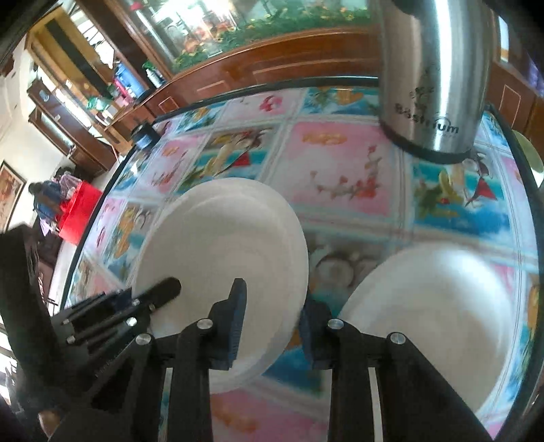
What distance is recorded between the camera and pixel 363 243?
0.509ft

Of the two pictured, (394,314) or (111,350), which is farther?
(394,314)

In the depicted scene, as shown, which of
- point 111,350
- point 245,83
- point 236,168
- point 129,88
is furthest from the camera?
point 129,88

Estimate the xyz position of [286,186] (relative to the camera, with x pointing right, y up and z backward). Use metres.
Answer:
(0.016, 0.043, -0.207)

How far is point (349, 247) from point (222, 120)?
11.69 inches

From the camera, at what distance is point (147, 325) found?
0.120 meters

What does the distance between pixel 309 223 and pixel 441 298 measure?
12.9cm

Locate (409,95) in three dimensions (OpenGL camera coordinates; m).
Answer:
(0.122, 0.118, -0.124)

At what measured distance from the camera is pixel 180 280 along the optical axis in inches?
6.71

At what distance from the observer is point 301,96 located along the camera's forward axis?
274 millimetres

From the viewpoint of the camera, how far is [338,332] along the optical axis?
0.072 metres

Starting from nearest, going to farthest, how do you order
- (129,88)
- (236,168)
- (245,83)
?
(236,168) < (245,83) < (129,88)

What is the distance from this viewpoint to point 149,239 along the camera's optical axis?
16.4 cm

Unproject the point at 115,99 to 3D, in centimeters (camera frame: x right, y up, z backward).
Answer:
(-137.7, 116.5, -120.2)

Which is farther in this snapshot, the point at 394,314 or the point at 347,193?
the point at 347,193

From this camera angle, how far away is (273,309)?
5.39 inches

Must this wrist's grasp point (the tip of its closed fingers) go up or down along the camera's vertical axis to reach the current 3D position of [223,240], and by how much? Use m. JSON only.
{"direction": "up", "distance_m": 0.027}

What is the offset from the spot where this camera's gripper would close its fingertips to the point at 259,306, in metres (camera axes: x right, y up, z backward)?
(-0.009, -0.018, -0.014)

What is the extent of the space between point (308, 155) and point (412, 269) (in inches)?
6.37

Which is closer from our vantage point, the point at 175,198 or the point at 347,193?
the point at 347,193

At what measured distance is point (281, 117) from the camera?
0.265 m

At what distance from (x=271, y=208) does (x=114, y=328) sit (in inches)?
5.21

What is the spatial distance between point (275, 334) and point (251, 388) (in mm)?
84

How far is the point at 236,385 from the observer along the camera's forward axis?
9.7 centimetres

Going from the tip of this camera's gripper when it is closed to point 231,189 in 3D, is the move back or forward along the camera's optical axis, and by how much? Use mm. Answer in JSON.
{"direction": "forward", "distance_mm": 24}

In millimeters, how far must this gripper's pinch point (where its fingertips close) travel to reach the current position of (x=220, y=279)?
57

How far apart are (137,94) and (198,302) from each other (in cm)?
167.8
